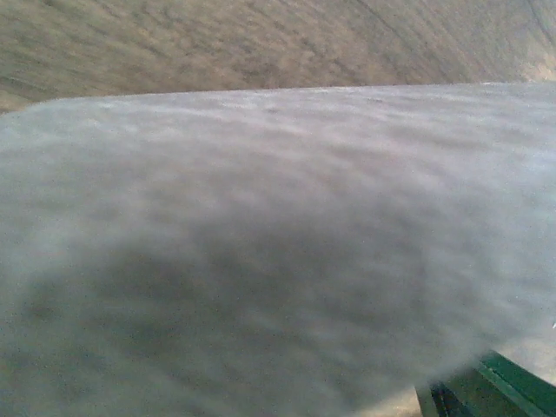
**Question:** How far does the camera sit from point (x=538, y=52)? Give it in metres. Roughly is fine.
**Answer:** 0.14 metres

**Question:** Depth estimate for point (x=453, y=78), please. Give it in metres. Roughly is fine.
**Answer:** 0.13 metres

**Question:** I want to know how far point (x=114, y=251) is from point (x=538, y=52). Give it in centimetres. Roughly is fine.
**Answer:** 18 centimetres

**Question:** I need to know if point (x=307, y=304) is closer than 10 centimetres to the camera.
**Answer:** yep

